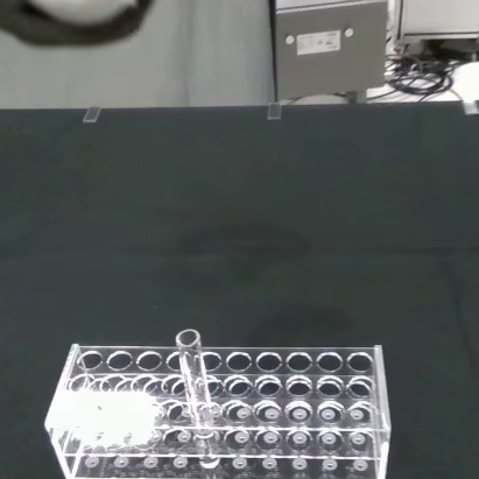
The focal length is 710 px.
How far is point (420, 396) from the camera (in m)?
0.617
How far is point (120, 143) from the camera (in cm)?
95.4
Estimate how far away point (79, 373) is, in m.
0.565
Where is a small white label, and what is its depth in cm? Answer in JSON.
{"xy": [314, 40], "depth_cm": 202.7}
